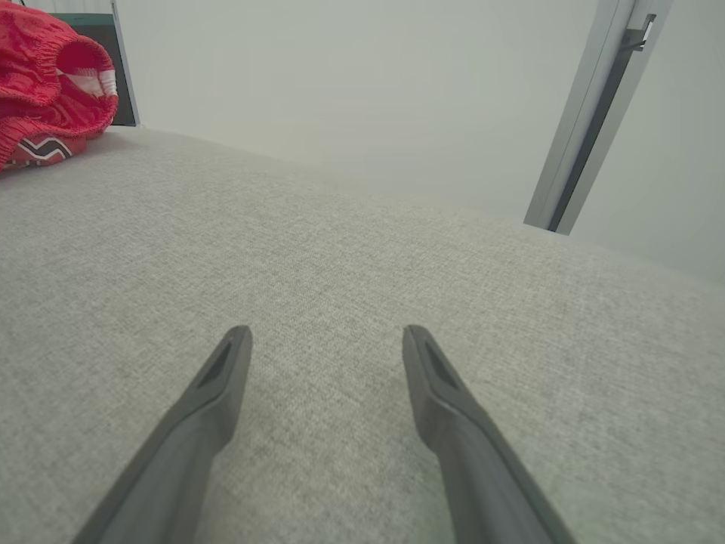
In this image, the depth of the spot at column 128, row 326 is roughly 12.1 cm.
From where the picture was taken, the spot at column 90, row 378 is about 10.1 cm away.
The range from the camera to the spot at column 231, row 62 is 74.6 cm.
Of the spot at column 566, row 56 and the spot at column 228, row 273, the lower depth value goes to the spot at column 228, row 273.
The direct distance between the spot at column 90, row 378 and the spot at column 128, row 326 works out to 2.5 cm.
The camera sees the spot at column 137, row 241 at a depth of 17.2 cm.
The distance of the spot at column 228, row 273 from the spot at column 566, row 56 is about 52.3 cm.
